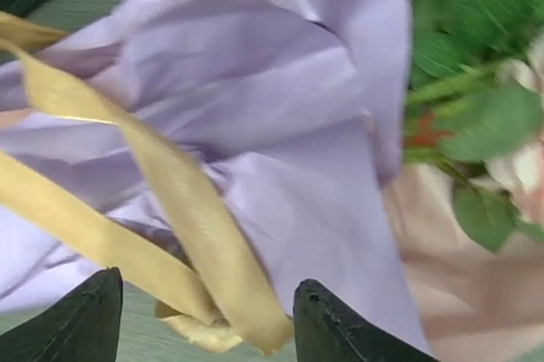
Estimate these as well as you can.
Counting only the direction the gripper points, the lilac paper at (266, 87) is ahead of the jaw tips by 15 cm.
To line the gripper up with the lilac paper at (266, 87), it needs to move 3 cm right.
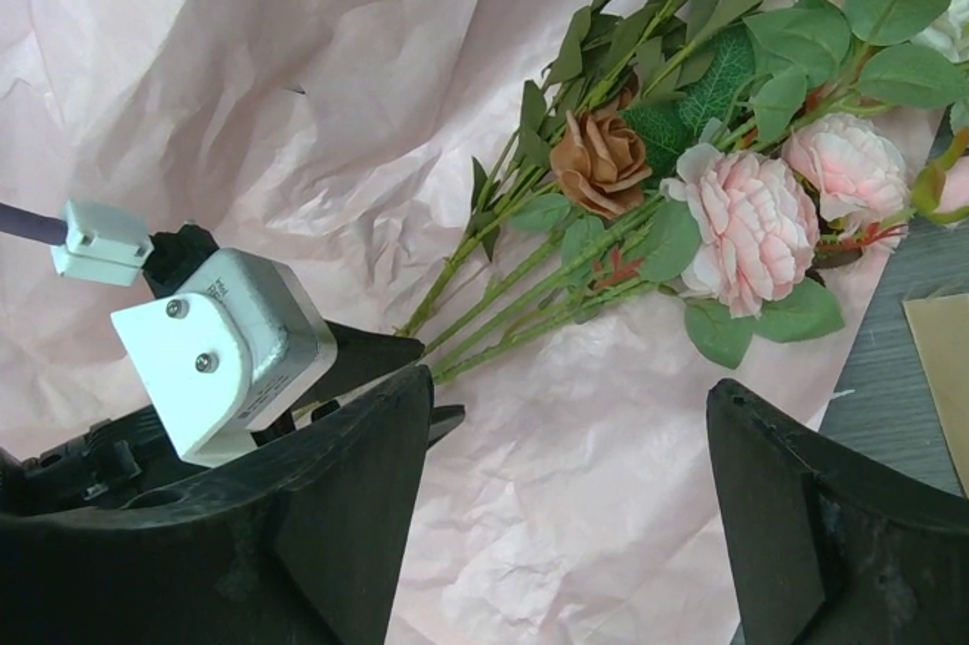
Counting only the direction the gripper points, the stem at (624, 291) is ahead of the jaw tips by 12 cm.
